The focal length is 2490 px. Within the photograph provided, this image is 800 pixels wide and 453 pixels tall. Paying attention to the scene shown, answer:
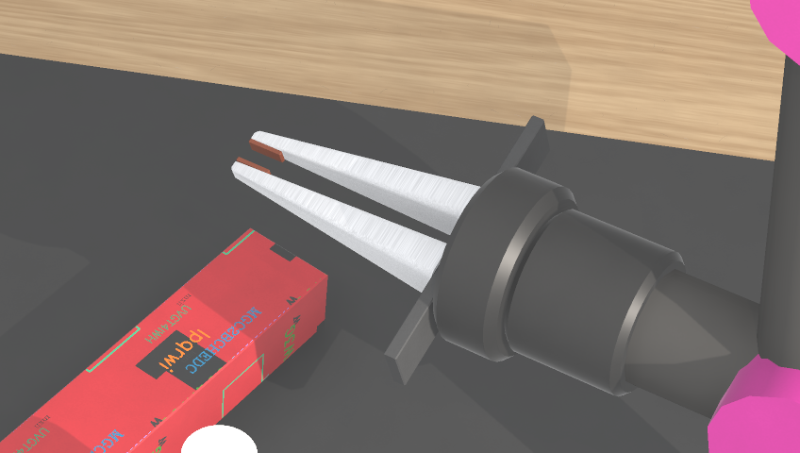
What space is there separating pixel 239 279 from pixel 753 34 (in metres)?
1.451

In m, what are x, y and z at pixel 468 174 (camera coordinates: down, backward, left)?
(-0.027, -1.305, -0.036)

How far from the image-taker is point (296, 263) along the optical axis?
1201mm

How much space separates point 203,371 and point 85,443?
6.8 centimetres

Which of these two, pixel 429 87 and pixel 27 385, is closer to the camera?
pixel 27 385

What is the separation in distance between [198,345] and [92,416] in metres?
0.064

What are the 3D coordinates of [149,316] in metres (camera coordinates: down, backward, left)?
(0.042, -1.170, 0.118)

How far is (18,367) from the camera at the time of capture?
1.192 m

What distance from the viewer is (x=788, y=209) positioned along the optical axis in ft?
2.936

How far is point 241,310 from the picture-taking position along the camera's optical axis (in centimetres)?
117.7

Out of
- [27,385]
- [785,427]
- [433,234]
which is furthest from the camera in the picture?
[433,234]

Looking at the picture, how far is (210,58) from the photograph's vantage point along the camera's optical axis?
2.473 meters

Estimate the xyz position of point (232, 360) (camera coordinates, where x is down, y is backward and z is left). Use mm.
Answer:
(62, -1156, 78)

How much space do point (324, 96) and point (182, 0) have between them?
19.8 centimetres

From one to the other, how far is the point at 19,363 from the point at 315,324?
0.144 meters

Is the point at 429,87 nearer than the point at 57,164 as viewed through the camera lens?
No

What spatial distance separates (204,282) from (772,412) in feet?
1.164

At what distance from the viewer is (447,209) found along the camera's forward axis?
39.90 inches

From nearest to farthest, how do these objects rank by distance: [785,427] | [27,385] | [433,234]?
[785,427] < [27,385] < [433,234]

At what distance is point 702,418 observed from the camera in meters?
1.200

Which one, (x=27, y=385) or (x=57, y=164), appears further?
(x=57, y=164)

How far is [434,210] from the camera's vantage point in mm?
1018

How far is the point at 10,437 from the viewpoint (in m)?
1.115
